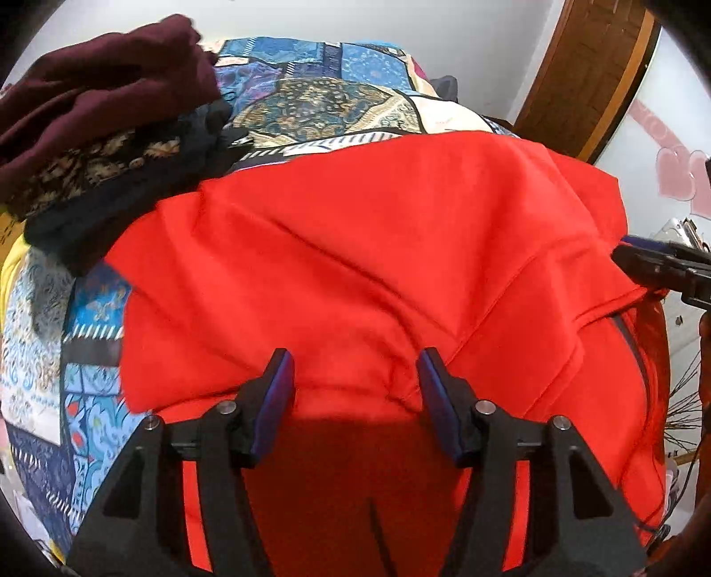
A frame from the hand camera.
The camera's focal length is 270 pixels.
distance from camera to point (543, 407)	9.0 cm.
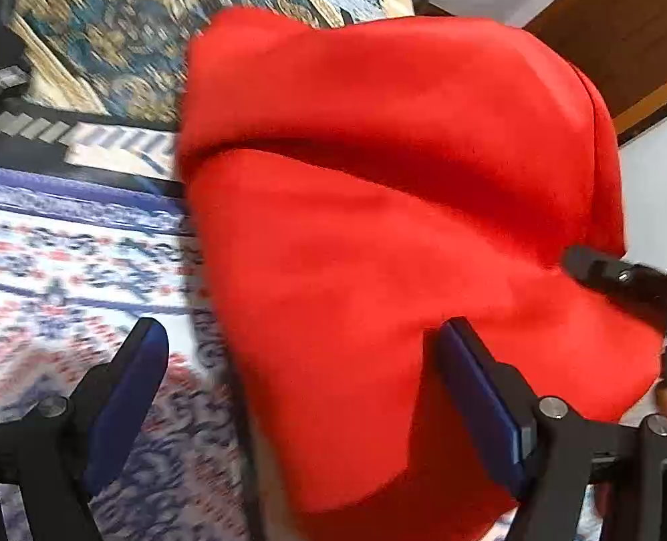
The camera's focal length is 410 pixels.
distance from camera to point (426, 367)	11.8 cm.
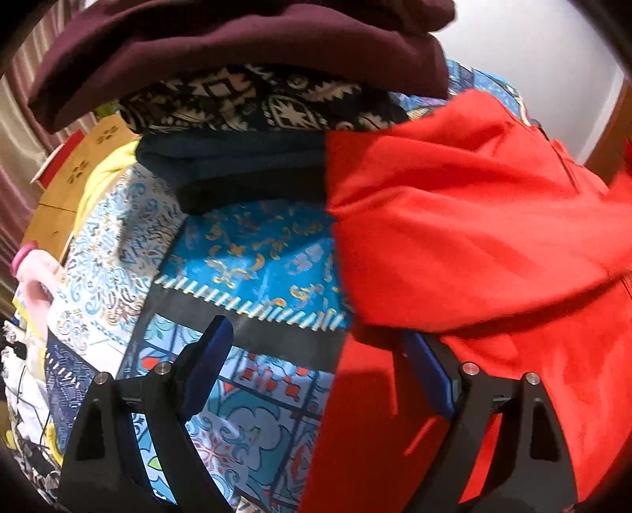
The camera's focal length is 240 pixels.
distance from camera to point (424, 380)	8.0 cm.
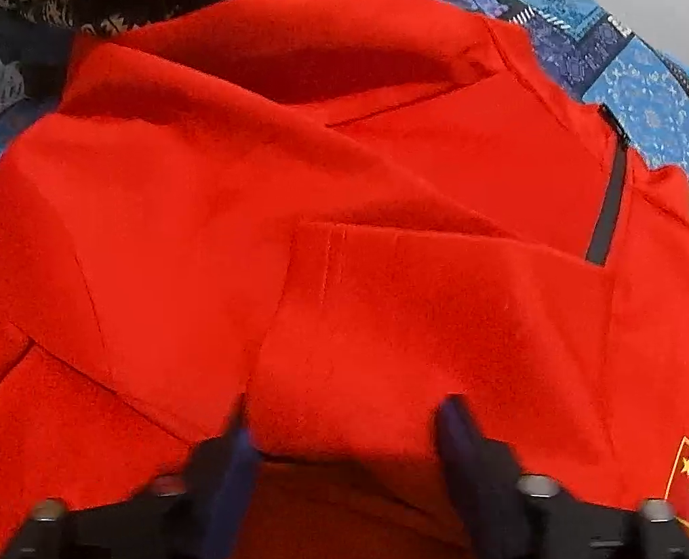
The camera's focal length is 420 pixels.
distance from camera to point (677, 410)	13.5 cm.
